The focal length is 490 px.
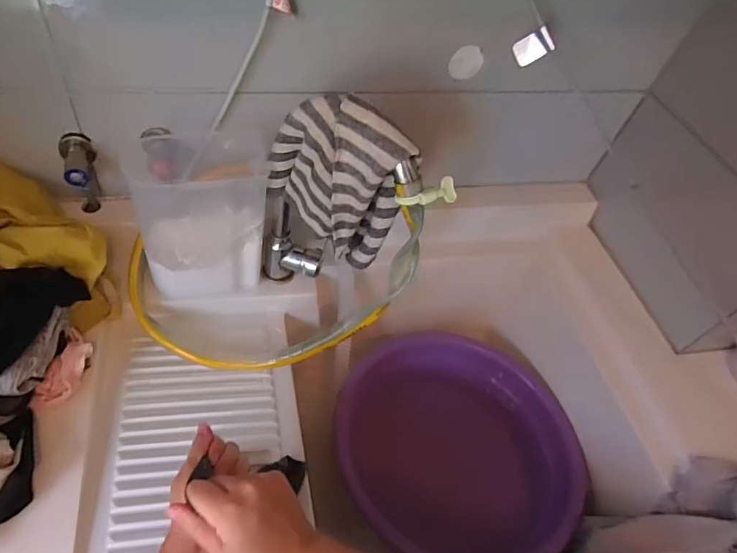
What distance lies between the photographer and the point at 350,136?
0.47 meters

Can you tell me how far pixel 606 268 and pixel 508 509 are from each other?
0.39 m

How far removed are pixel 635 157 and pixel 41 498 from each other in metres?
0.90

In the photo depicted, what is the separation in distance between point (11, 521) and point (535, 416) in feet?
2.25

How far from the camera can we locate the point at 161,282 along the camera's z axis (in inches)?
24.68

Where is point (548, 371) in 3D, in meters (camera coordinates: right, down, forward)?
(0.269, 0.148, 0.801)

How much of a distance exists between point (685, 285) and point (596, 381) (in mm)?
171

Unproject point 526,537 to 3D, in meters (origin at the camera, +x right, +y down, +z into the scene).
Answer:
(0.203, 0.348, 0.676)

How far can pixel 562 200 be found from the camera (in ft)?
2.63

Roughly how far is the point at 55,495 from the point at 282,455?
0.816 feet

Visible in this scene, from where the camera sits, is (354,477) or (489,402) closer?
(354,477)

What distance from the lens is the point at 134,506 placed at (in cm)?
49.1

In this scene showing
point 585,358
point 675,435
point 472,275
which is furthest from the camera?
point 472,275

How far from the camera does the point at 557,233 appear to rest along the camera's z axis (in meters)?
0.80

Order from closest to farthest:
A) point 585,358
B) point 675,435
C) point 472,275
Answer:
point 675,435
point 585,358
point 472,275

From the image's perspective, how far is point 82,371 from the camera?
0.52 meters

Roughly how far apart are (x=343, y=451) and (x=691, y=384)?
0.47m

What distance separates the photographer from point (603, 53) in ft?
2.59

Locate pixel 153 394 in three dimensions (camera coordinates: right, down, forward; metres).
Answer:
(-0.271, 0.148, 0.573)

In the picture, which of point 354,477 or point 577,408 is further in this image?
point 577,408

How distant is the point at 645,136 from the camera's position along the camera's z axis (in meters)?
0.77

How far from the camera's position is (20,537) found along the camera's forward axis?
43.4 centimetres

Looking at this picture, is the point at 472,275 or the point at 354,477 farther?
the point at 472,275
